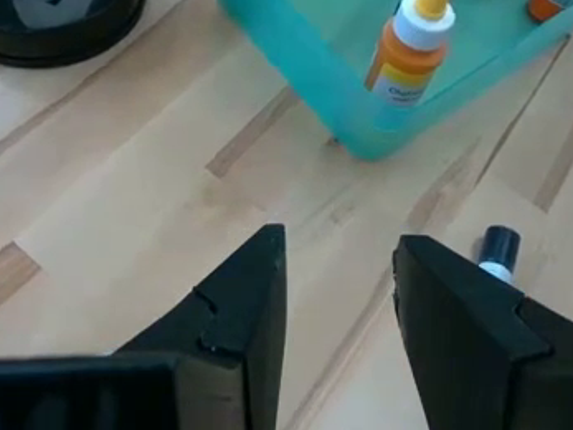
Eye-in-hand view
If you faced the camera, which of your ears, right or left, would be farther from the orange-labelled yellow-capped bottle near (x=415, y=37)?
Right.
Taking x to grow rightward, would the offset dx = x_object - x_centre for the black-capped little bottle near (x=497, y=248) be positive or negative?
Positive.
